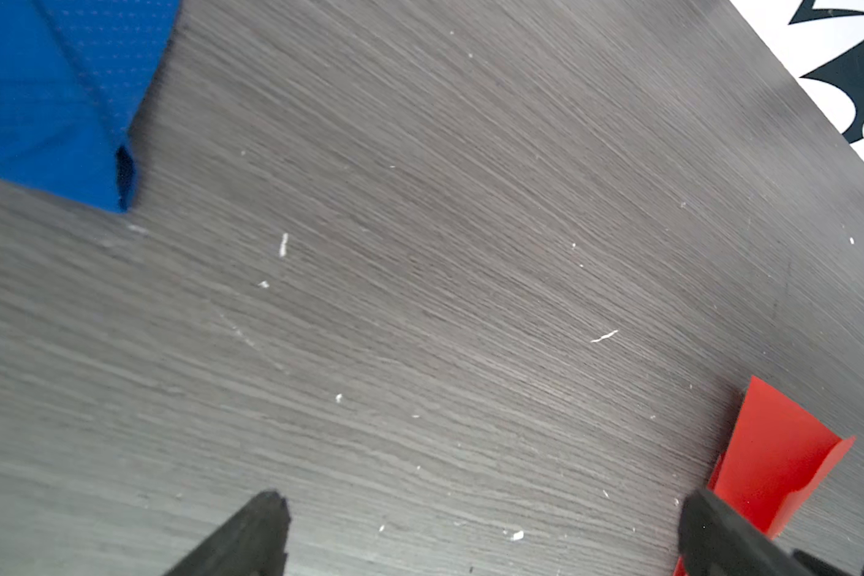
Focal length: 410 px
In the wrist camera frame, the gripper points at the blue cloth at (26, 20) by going up.
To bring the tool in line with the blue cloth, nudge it left.
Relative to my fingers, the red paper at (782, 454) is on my right.
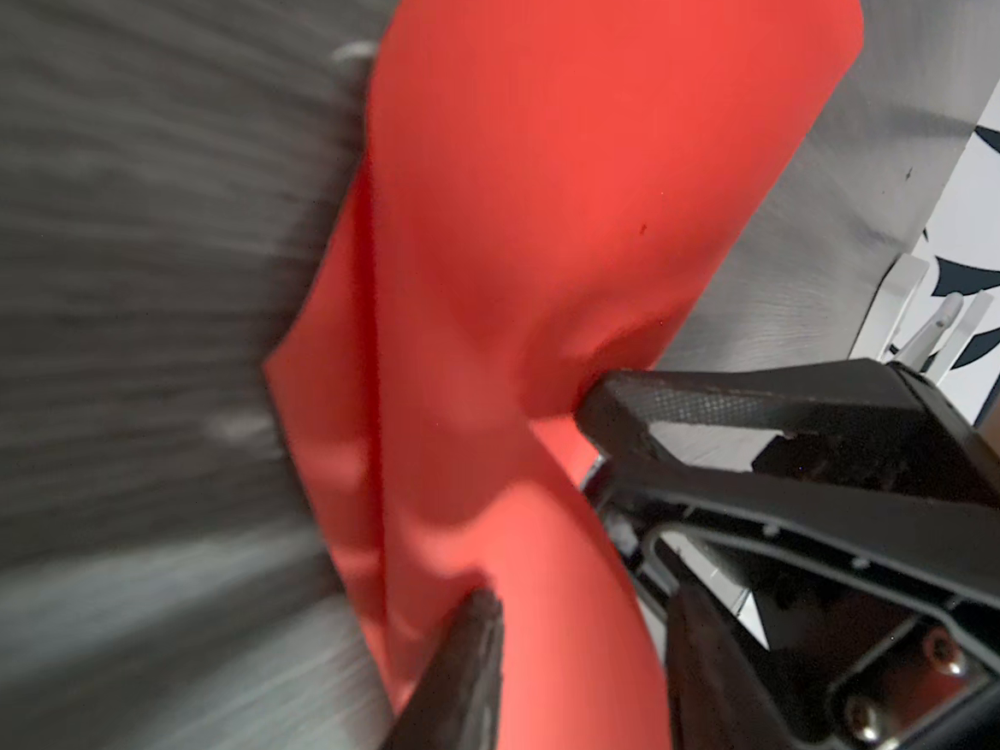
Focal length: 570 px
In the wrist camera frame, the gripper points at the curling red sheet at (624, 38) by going up.
